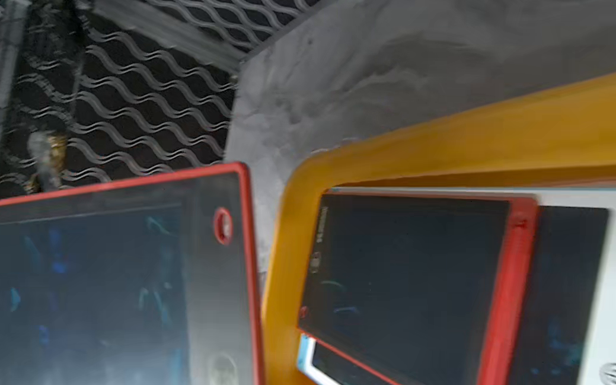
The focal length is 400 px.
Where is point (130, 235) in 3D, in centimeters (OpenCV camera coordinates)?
(-7.7, 1.8, 16.6)

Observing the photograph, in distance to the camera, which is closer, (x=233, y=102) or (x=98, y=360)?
(x=98, y=360)

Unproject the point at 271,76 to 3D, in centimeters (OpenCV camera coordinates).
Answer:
(-6.6, -18.1, 71.2)

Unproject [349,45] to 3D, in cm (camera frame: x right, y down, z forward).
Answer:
(5.0, -17.1, 53.9)

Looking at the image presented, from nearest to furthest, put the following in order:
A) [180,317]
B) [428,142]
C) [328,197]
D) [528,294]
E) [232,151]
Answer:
[180,317]
[528,294]
[428,142]
[328,197]
[232,151]

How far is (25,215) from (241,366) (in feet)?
0.478

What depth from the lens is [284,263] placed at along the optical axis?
45.5 cm

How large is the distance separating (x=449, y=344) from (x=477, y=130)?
14.0 cm

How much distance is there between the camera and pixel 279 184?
60.4cm

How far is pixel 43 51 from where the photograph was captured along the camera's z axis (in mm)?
672

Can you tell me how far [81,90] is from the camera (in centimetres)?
73.3

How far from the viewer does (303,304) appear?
0.449m

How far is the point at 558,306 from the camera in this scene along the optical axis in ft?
0.778

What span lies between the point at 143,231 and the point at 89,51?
2.351 ft

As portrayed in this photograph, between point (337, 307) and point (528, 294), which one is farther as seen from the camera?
point (337, 307)

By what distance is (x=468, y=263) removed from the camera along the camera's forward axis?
28.9cm

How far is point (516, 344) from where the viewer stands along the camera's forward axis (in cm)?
25.0

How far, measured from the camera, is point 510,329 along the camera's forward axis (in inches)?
9.97

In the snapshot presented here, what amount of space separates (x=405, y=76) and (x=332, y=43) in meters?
0.170

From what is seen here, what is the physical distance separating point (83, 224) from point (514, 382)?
0.260 meters

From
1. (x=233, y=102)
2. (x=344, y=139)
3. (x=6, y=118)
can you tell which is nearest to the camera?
(x=344, y=139)

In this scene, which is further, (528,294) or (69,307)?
(528,294)

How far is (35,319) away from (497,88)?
0.359m
